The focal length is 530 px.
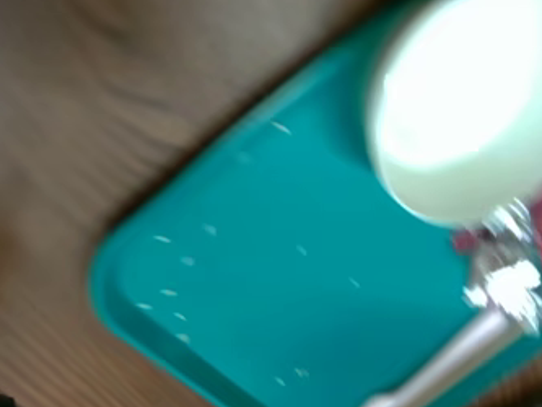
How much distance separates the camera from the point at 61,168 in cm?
26.3

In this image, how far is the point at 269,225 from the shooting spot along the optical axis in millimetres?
304

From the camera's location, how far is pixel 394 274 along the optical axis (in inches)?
13.63

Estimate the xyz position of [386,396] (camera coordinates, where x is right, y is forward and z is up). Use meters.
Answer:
(0.090, 0.403, -0.150)

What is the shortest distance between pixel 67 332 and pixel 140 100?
14.8cm

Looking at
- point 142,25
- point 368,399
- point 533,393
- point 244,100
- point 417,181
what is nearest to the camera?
point 142,25

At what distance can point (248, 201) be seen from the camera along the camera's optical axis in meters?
0.293

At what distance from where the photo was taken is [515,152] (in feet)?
0.952

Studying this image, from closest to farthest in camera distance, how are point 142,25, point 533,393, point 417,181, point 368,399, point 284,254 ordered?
point 142,25, point 417,181, point 284,254, point 368,399, point 533,393

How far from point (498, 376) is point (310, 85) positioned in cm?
29.0

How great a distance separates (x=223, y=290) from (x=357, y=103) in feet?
0.437

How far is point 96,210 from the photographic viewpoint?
278mm

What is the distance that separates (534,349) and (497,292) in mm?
90

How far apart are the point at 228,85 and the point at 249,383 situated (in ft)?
0.678

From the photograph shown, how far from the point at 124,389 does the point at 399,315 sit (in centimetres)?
19.4

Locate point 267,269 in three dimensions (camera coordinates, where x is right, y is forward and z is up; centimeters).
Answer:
(-0.2, 31.8, -4.0)

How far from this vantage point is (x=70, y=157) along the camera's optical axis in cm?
26.2

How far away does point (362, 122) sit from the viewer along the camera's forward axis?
0.289 meters

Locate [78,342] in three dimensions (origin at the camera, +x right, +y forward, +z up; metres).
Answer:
(-0.116, 0.315, -0.084)

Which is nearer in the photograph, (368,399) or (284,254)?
(284,254)

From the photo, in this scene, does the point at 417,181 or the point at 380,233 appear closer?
the point at 417,181

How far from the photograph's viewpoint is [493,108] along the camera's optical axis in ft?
0.972

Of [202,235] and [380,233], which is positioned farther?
[380,233]
